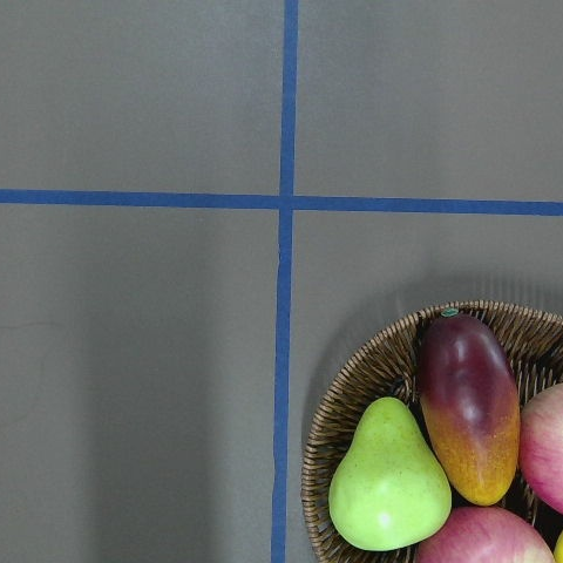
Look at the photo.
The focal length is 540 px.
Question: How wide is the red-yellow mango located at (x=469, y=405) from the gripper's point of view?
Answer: 0.057 meters.

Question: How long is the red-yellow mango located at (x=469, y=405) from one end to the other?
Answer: 0.117 meters.

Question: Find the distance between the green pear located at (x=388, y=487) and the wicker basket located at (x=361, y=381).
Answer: 0.071 meters.

